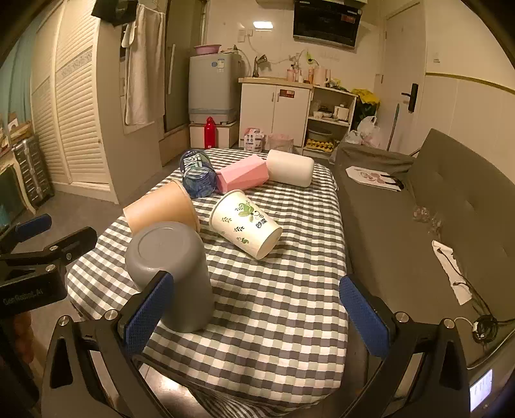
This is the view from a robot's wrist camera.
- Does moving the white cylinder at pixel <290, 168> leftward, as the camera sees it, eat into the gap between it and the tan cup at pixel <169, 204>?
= yes
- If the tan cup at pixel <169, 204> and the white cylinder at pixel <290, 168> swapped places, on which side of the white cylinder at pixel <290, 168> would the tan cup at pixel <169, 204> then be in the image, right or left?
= right
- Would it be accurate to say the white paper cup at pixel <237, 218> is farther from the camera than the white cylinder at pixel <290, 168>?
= no
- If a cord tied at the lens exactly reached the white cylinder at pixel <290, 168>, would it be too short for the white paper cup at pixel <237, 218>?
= no
